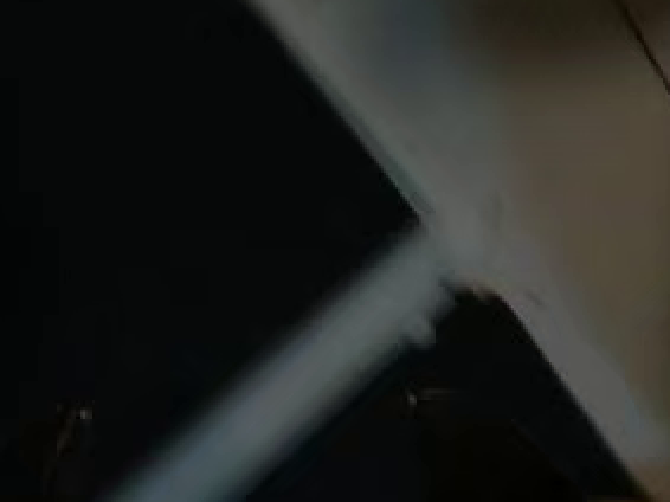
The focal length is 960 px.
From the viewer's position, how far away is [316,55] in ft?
1.964

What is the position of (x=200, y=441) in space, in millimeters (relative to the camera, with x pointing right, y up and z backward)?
(-81, -115, -571)

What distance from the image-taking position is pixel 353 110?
60.9cm

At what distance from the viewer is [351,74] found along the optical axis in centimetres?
60.6

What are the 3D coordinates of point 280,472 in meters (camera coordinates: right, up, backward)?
(-0.033, -0.131, -0.565)

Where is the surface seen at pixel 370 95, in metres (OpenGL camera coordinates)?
(0.020, 0.095, -0.612)

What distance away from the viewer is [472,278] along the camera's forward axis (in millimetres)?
639

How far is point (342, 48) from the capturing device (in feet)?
1.981

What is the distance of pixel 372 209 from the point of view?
2.014 ft

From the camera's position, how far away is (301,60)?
1.953ft

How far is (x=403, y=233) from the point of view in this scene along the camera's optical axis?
2.058 ft

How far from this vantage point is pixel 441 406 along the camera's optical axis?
100mm
